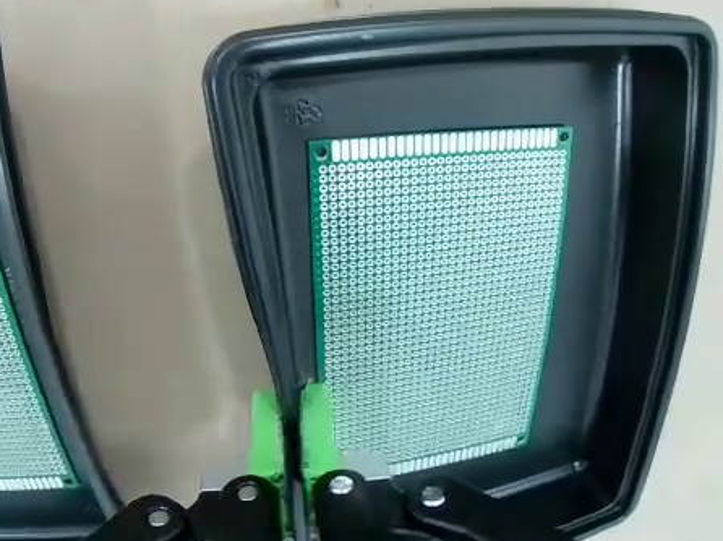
Query: Let me know the depth of the point at (436,253). Report lengths in millimeters. Digits only.
Result: 171
Query: Can you tell me whether the point at (252,345) or the point at (49,242) is closer to the camera?
Result: point at (49,242)
Query: Report the depth value at the BCB at (440,292). Report lengths in millimeters. Digits only.
Result: 177
Query: Where along the depth axis is the point at (586,287), counting from the camera? Report lengths in millimeters. Digits only.
Result: 191
Query: How much is the distance from the BCB at (440,292) to the point at (586,287)? Report lengths in millimeters. Digits only.
Result: 55
